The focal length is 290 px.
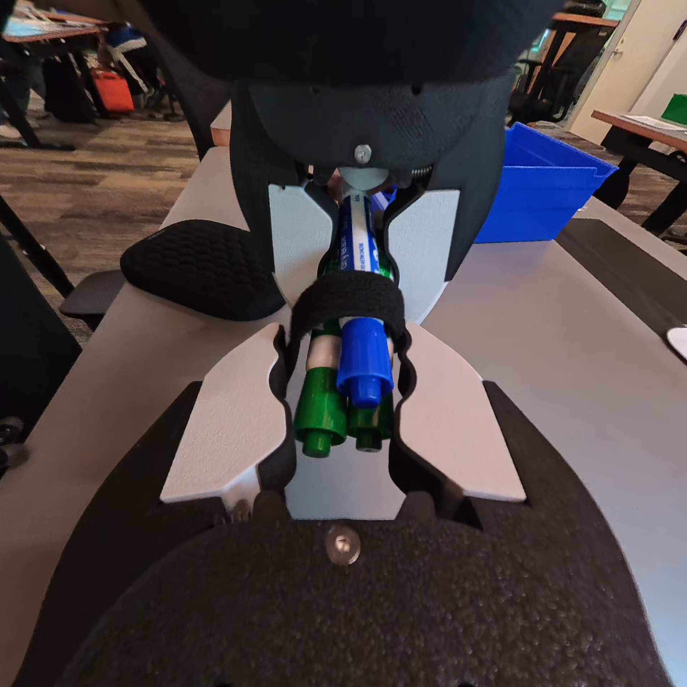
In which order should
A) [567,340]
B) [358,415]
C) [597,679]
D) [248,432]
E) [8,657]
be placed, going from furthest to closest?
[567,340], [8,657], [358,415], [248,432], [597,679]

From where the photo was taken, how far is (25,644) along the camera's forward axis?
130 mm

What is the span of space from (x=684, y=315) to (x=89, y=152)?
12.120ft

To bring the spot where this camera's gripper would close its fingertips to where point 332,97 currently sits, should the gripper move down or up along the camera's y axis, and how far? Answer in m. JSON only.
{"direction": "up", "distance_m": 0.067}

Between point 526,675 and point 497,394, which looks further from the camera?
point 497,394

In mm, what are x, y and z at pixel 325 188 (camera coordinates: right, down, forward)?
(-8, -69, 127)

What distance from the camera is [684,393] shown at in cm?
25.9

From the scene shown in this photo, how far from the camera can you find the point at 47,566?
14.8 cm

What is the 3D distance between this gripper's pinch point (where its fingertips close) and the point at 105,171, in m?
3.095

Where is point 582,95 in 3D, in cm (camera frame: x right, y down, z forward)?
(347.6, -360.6, 418.9)

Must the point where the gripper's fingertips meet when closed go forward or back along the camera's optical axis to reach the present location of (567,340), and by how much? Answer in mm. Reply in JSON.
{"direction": "forward", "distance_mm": 148}

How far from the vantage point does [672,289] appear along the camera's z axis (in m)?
0.372

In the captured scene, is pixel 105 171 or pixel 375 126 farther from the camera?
pixel 105 171

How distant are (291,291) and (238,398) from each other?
0.073 meters

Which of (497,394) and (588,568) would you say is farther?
(497,394)

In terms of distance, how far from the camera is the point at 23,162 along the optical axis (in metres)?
2.231

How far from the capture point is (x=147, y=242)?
311mm

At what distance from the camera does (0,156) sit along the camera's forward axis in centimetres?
227.0

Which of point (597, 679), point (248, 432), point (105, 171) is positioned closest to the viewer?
point (597, 679)

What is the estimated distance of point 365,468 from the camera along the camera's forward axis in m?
0.194

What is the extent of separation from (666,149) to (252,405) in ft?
8.056

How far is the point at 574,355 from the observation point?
279 millimetres

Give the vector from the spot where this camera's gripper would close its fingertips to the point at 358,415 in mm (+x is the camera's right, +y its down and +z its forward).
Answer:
(5, 32, -49)

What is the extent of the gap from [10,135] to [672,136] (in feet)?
15.248

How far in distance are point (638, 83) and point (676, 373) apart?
5682mm

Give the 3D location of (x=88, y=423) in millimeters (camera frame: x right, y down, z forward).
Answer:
(-176, 55, 198)

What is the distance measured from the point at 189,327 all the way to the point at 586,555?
285 mm
